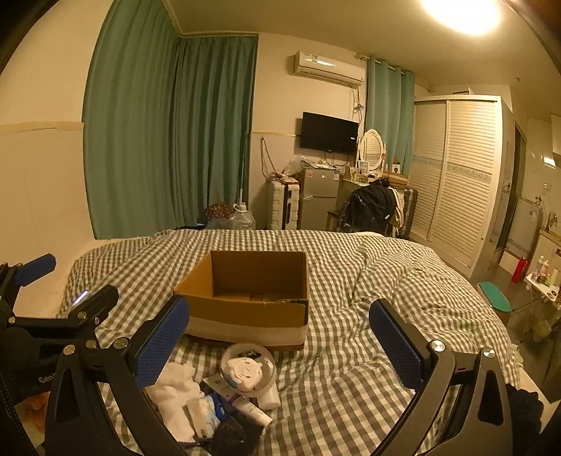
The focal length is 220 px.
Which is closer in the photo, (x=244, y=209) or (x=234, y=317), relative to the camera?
(x=234, y=317)

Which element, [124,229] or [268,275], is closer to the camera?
[268,275]

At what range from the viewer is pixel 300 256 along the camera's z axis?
0.47 metres

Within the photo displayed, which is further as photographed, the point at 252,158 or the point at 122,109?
the point at 252,158

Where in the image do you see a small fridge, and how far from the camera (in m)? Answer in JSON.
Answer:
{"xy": [317, 196], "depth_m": 2.248}

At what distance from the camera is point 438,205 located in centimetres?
222.0

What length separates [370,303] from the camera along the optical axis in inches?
18.43

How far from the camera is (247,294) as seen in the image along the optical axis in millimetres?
497

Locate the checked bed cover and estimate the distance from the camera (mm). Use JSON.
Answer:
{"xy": [351, 379], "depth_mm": 251}

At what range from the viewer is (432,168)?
7.372 ft

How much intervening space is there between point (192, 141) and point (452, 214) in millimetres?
3175

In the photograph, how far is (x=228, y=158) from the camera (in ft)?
7.79

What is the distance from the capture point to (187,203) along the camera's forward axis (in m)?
2.40

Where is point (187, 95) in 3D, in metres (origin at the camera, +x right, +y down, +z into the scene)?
(-1.059, -1.598, 1.931)

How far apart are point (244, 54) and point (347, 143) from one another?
1696mm

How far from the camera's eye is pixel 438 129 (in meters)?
2.00

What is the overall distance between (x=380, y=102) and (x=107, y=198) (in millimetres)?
3122

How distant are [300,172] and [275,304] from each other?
2.10 metres

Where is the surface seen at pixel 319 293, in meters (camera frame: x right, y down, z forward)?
(0.097, 0.143, 0.515)

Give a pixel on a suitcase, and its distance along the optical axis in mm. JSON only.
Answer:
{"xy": [284, 205], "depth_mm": 2179}

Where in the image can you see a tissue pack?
(203, 416)

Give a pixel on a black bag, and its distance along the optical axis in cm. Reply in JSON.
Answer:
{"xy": [372, 207], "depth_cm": 153.2}

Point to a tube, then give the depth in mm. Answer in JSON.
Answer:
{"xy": [251, 409], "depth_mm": 222}
